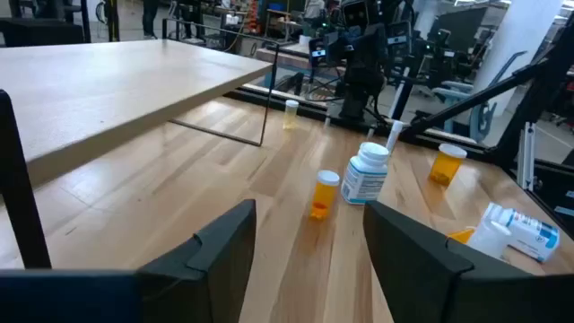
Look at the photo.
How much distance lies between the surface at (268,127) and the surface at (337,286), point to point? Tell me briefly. From the surface at (268,127) to the surface at (337,286) it is 40.3cm.
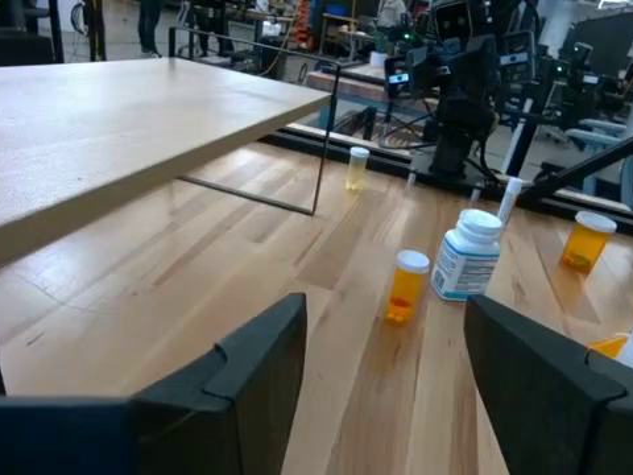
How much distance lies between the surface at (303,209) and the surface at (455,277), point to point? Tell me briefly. From the surface at (303,209) to the surface at (455,277) it is 22.7cm.
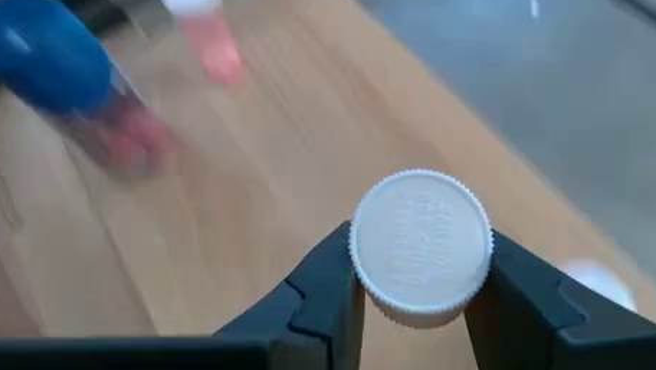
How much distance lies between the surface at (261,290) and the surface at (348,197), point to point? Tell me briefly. From the surface at (261,290) to the surface at (348,197) it is 6.2cm.
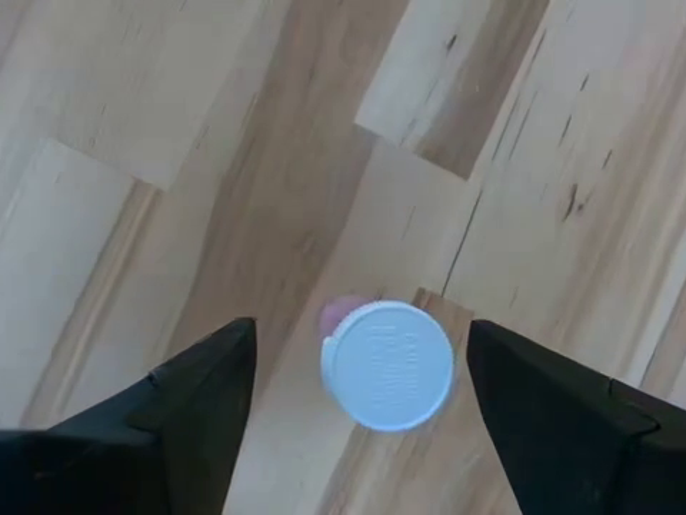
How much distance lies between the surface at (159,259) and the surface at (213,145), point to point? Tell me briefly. From the surface at (159,259) to the surface at (213,145) it is 4.2cm.
